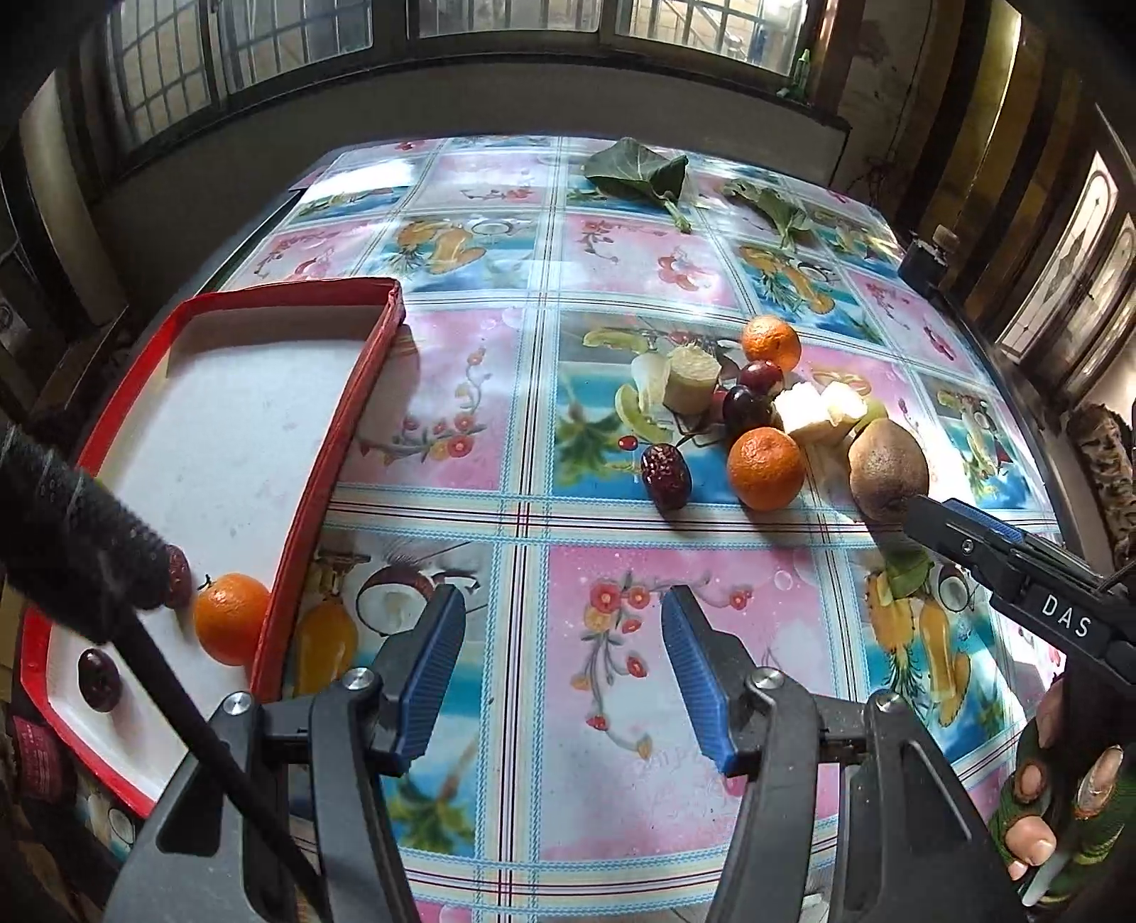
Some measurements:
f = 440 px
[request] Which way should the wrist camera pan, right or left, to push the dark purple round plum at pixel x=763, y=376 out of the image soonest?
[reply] Left
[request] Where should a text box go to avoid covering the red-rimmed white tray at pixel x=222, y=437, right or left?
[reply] Right
